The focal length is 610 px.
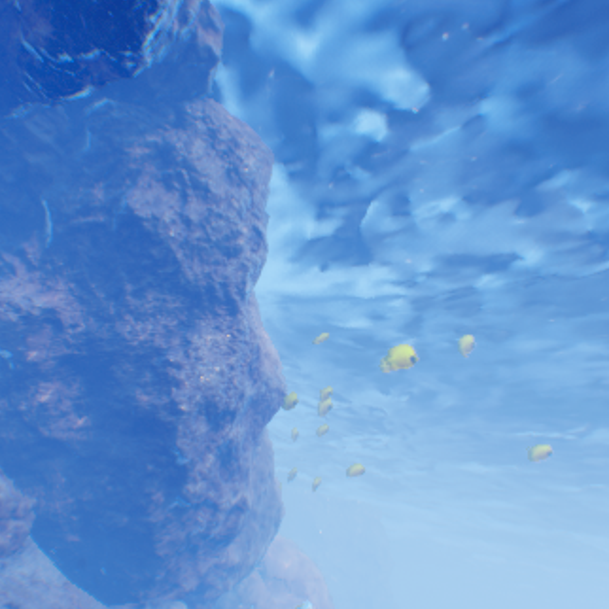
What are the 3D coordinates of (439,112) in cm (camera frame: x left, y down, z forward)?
(-246, -345, 1116)

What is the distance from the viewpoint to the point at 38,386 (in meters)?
10.9

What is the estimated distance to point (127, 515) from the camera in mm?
11261

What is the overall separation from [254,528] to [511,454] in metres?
17.3

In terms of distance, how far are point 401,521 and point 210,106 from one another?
1982 inches

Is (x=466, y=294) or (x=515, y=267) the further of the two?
(x=466, y=294)

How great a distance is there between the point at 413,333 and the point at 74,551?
11804 millimetres

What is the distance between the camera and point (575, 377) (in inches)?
774

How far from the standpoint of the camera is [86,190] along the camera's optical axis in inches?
424

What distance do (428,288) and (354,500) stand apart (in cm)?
3648

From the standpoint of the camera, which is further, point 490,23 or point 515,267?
point 515,267

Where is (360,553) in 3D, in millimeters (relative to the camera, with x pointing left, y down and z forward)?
(-4421, 19671, 46545)

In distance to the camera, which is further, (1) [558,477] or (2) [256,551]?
(1) [558,477]

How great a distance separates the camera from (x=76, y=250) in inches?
433

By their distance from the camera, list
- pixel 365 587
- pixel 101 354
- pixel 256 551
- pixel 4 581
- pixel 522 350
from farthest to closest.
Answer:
pixel 365 587, pixel 522 350, pixel 256 551, pixel 101 354, pixel 4 581

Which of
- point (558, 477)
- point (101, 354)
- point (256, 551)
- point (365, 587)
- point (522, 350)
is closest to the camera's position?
point (101, 354)

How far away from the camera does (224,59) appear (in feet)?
36.8

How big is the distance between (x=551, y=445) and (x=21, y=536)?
73.9ft

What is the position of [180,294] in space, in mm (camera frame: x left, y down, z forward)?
(2254, -158, 11112)

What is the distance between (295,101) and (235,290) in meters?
3.77

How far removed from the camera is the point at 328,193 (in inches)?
551

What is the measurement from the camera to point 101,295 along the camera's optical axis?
36.3ft

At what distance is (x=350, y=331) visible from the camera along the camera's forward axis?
20380 mm
